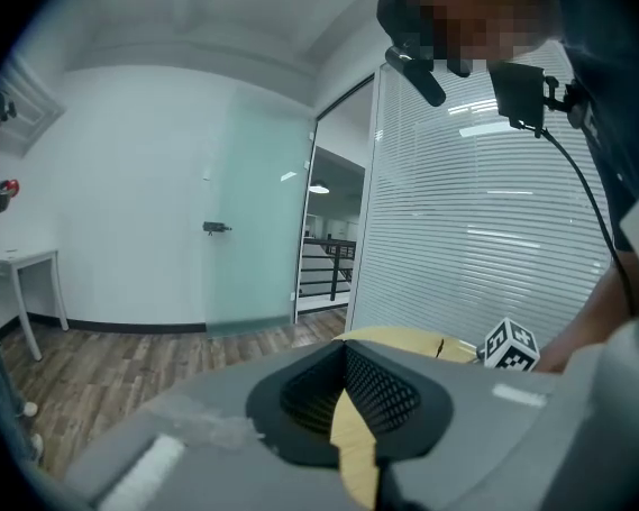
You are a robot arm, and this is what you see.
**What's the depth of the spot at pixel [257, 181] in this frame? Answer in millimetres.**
1493

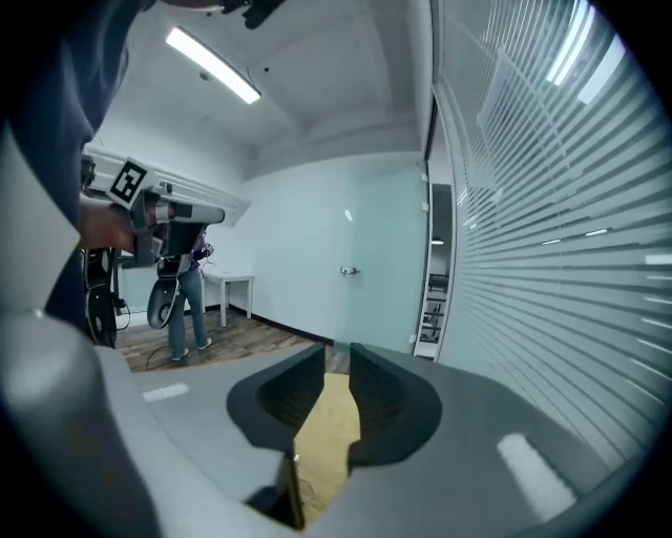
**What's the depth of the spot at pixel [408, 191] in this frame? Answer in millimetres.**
1557

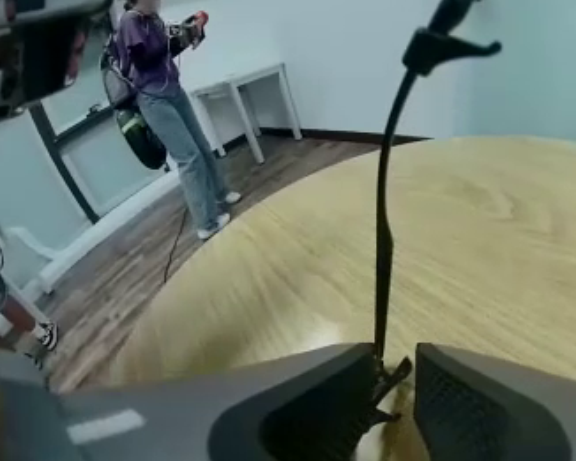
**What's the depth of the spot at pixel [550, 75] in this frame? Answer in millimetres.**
790

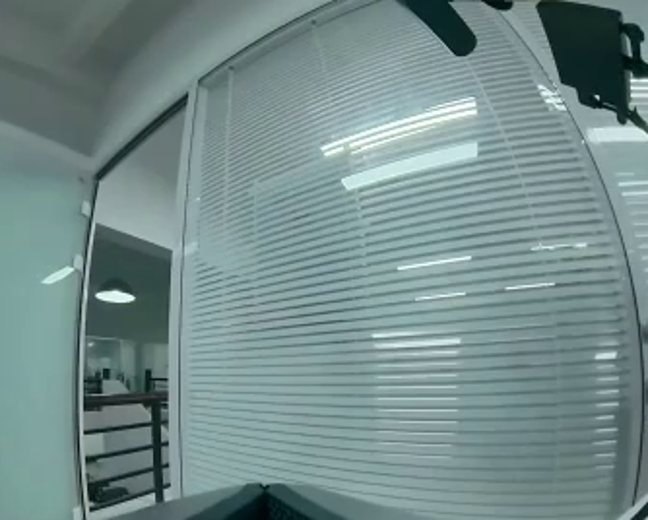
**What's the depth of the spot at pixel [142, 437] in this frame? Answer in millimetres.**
1597

